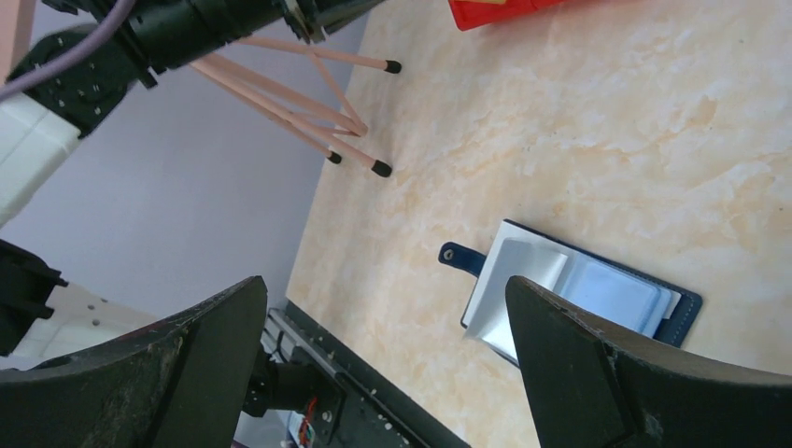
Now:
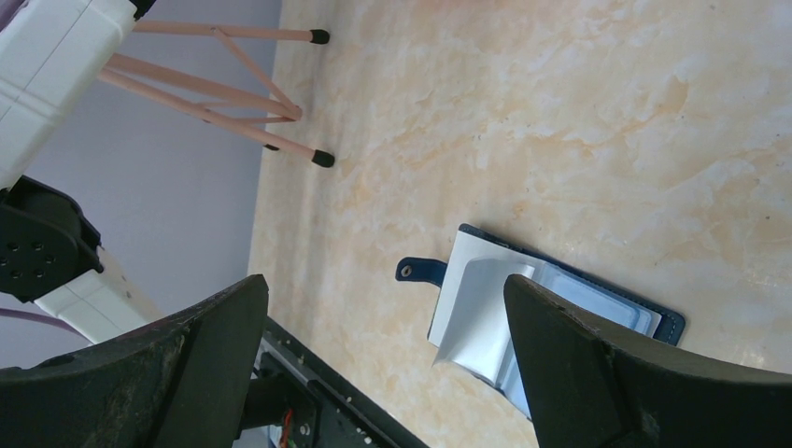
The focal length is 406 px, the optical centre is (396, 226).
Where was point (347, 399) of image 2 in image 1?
[372, 392]
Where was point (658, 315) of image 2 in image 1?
[678, 295]
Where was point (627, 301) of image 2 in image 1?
[650, 283]
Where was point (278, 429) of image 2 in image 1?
[299, 418]
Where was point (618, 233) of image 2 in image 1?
[647, 226]
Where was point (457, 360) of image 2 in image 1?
[485, 341]
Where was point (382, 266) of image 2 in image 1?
[424, 263]
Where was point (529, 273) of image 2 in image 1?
[561, 262]
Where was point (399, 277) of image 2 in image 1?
[441, 260]
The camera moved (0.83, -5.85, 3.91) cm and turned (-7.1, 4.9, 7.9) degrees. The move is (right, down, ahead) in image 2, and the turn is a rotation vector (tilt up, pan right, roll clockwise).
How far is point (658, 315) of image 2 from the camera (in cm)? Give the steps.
Match in image 1: (678, 295)
Lens distortion: small
Without the rotation = (678, 295) rotated by (7.1, -4.9, -7.9) degrees = (631, 207)
Disparity in y = 207 - 315 = -108 px
Pixels from centre = 207 - 226 = -19 px
Depth = (focal length * move down - pixels from centre * move ahead) / disparity = (406 * (-5.85) - (-19) * 3.91) / (-108) = (-2375.1 - (-74.29)) / (-108) = -2300.81 / (-108) = 21.3 cm
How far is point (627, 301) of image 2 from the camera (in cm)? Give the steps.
Match in image 1: (650, 283)
Lens distortion: small
Without the rotation = (650, 283) rotated by (7.1, -4.9, -7.9) degrees = (605, 200)
Disparity in y = 200 - 301 = -101 px
Pixels from centre = 200 - 226 = -26 px
Depth = (focal length * move down - pixels from centre * move ahead) / disparity = (406 * (-5.85) - (-26) * 3.91) / (-101) = (-2375.1 - (-101.66)) / (-101) = -2273.44 / (-101) = 22.5 cm
